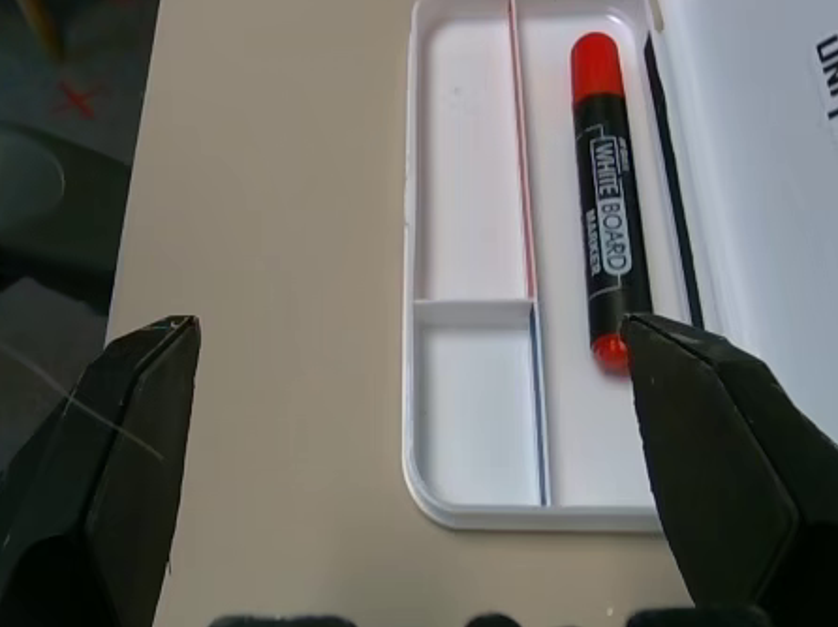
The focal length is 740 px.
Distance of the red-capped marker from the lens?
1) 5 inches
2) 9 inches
2
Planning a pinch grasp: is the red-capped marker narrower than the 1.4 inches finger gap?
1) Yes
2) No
1
